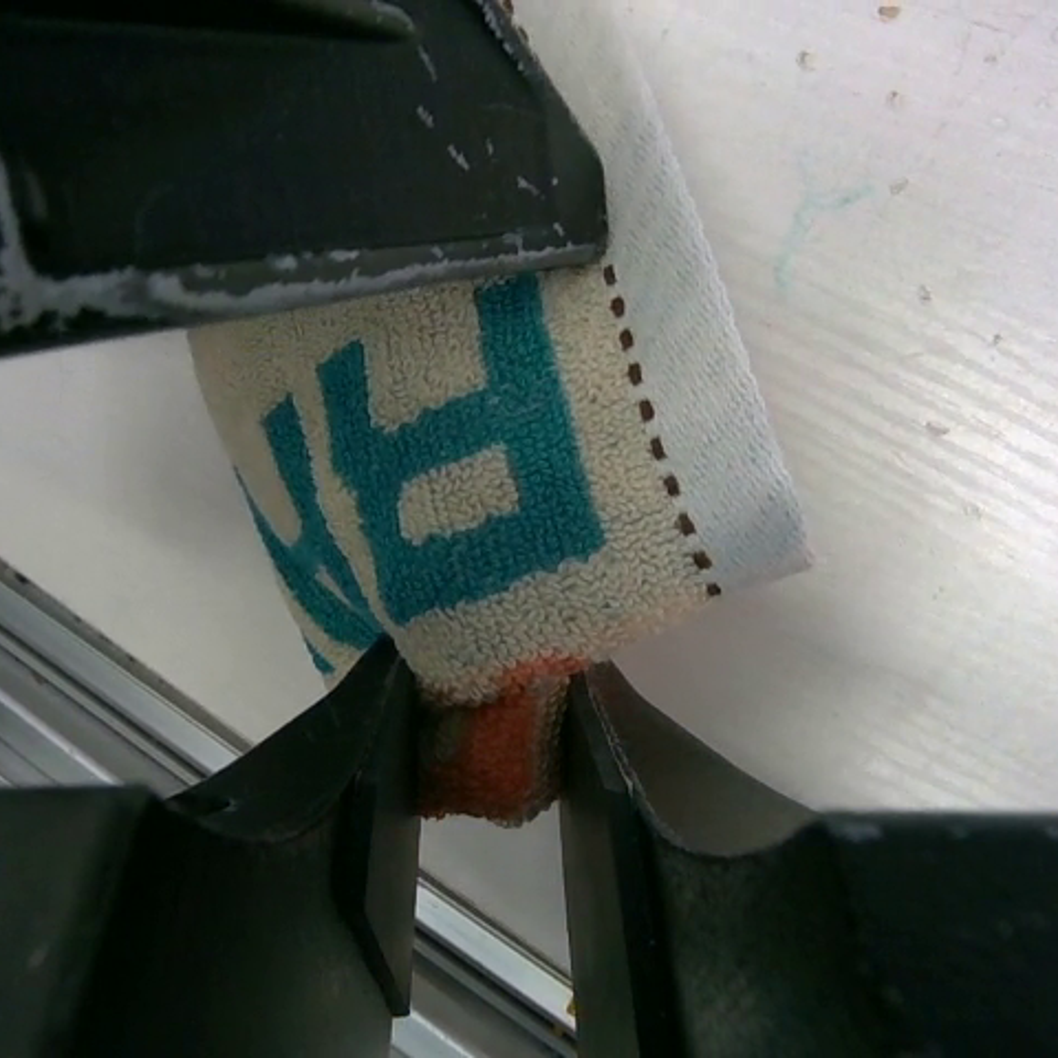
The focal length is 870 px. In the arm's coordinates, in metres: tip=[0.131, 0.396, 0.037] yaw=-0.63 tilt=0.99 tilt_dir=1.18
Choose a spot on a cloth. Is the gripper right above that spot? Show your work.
Cloth: pixel (510, 474)
Going straight down, the gripper lands at: (538, 641)
Gap right in the image ≈ 0.017 m (as if seen from straight overhead; perspective puts the point's pixel left of the landing spot)
Gap up in the image ≈ 0.024 m
Image right, in the arm's axes = (cos(yaw), sin(yaw)) = (cos(-0.63), sin(-0.63)) = (0.808, -0.589)
Image up, in the arm's axes = (-sin(yaw), cos(yaw)) = (0.589, 0.808)
Move = gap right · image right + gap up · image up = 0.017 · (0.808, -0.589) + 0.024 · (0.589, 0.808) = (0.028, 0.009) m
Goal = tip + move = (0.131, 0.396) + (0.028, 0.009) = (0.159, 0.405) m
Length of the move = √(0.028² + 0.009²) = 0.029 m
Lined up (within 0.02 m)? 0.029 ≥ 0.02, so no
